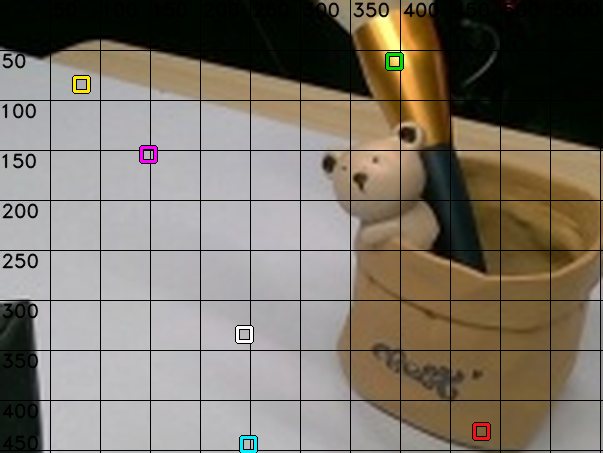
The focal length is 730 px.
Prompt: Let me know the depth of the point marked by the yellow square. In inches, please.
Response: 21.7

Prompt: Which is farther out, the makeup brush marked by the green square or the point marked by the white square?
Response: point marked by the white square

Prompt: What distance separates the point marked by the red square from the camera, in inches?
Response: 9.3

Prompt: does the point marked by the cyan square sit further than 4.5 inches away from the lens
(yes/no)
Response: Yes

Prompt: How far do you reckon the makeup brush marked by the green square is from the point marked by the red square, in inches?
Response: 4.9

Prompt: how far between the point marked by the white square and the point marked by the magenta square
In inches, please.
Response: 7.3

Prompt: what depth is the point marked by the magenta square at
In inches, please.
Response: 17.5

